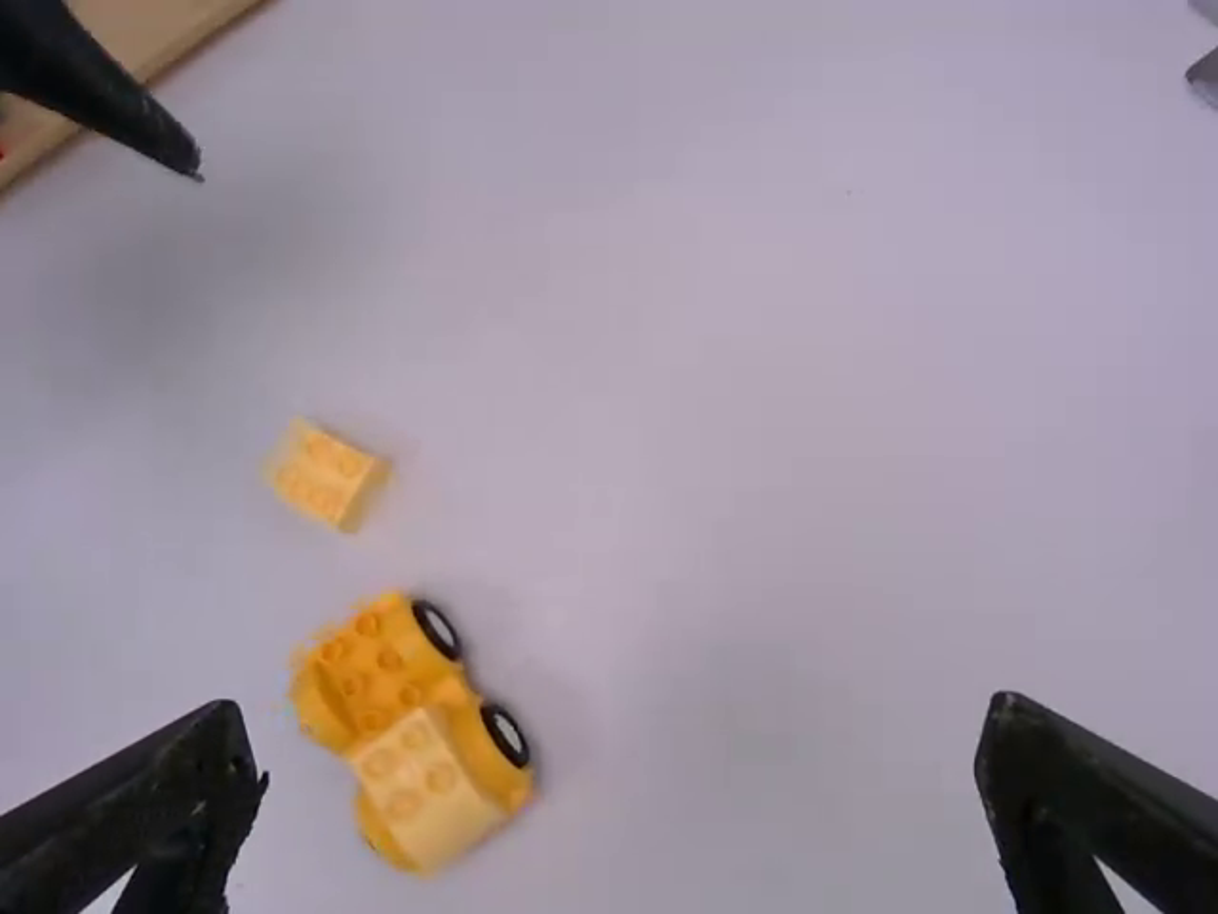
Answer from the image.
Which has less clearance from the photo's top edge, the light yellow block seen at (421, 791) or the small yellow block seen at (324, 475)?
The small yellow block
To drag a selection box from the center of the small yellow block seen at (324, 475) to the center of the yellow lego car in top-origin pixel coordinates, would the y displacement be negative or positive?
Positive
